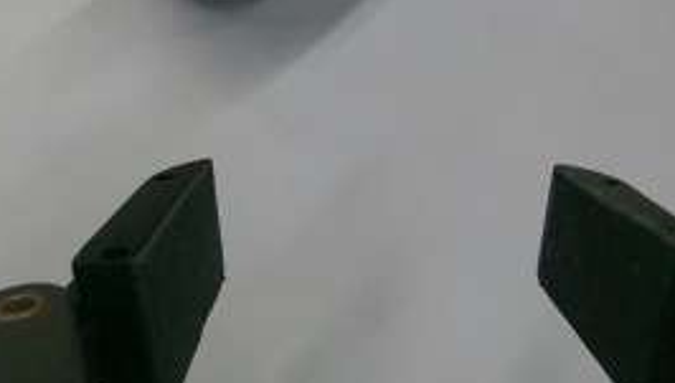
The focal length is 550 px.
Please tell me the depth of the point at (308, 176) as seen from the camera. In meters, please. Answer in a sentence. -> The point at (308, 176) sits 0.199 meters from the camera.
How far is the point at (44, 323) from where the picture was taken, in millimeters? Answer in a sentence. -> Seen from the camera, the point at (44, 323) lies at a depth of 69 millimeters.
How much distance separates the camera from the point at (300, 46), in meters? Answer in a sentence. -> From where the picture was taken, the point at (300, 46) is about 0.228 meters away.
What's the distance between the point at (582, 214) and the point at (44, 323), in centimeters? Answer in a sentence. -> A straight line from the point at (582, 214) to the point at (44, 323) would be 8.5 centimeters long.
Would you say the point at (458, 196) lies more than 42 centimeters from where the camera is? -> No
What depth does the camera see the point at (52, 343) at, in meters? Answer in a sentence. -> The range from the camera to the point at (52, 343) is 0.065 meters.
